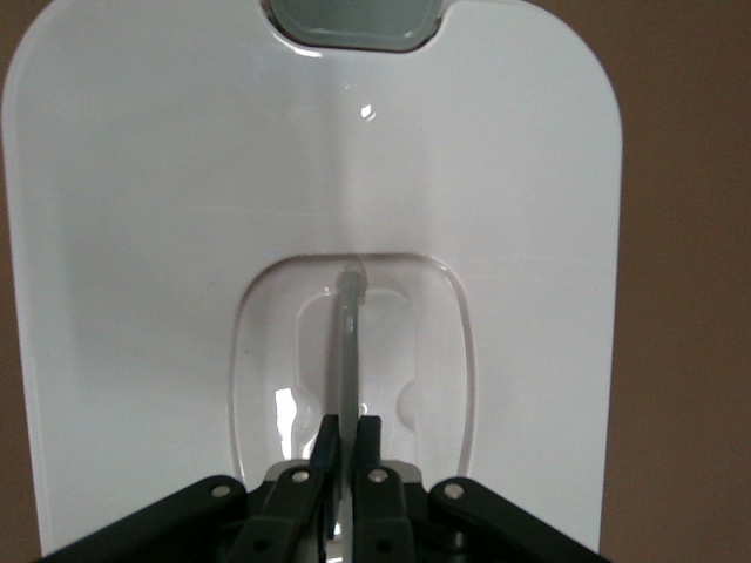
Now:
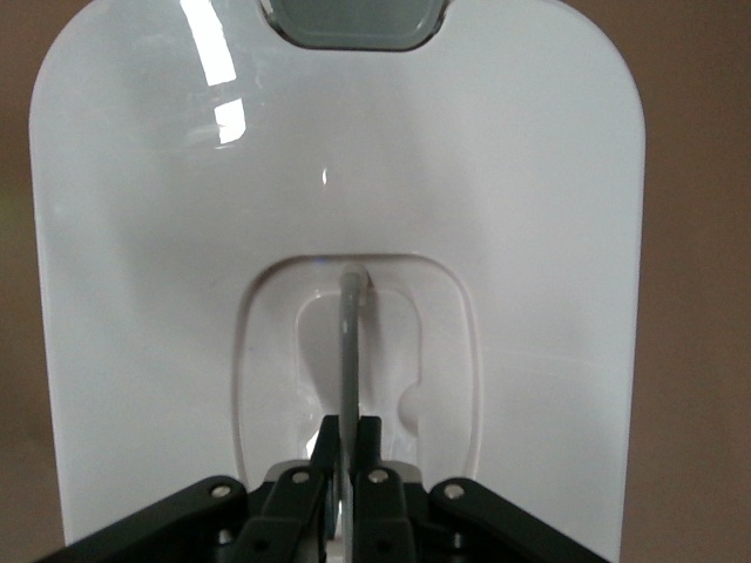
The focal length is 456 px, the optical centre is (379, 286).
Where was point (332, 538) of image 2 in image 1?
moved
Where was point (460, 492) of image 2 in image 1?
on the gripper
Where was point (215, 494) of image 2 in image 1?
on the gripper
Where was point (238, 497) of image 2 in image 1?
on the gripper
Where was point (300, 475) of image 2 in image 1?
on the gripper
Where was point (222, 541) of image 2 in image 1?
on the gripper
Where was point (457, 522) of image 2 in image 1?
on the gripper
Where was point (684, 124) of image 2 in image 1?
out of view
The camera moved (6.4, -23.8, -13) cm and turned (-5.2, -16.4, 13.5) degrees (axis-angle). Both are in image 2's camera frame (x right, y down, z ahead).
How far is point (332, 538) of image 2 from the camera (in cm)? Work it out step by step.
Same point in image 1: it moved, so can't triangulate
Depth by eye ~ 13.4 cm
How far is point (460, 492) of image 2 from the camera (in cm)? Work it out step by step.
Same point in image 1: it moves with the camera, so can't triangulate
Depth by eye ~ 10.9 cm
